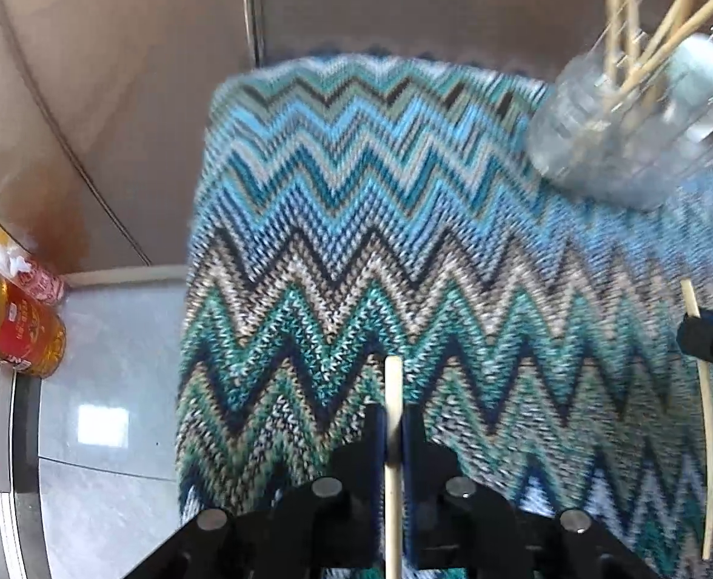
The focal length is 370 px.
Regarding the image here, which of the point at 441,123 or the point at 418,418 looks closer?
the point at 418,418

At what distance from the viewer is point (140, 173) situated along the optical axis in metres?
0.40

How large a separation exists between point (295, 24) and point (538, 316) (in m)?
0.29

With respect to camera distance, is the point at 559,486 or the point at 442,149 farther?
the point at 442,149

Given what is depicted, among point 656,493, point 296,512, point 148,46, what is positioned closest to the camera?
point 296,512

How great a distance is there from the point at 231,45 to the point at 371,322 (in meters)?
0.27

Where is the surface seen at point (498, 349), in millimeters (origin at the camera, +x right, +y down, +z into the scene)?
(73, 30, 180)

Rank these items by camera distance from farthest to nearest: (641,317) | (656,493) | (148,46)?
(148,46), (641,317), (656,493)

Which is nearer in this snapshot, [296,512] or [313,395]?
[296,512]

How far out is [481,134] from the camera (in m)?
0.24

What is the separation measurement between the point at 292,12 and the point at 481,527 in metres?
0.34

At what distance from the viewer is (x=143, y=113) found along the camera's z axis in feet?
1.03

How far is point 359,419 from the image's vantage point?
0.16m

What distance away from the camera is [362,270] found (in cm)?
19.2

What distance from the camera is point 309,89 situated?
253 millimetres

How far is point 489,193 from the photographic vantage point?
22.1 centimetres

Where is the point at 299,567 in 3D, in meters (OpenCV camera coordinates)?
(-0.012, 0.049, 0.052)

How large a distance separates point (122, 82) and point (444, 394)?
1.277 ft

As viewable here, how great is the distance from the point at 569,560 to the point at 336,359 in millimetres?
137

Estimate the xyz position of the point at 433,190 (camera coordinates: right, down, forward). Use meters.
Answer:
(0.046, -0.061, 0.219)

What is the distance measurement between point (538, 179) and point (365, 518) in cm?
24.0

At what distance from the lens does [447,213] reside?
21.2 centimetres

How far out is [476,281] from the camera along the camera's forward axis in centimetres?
19.5
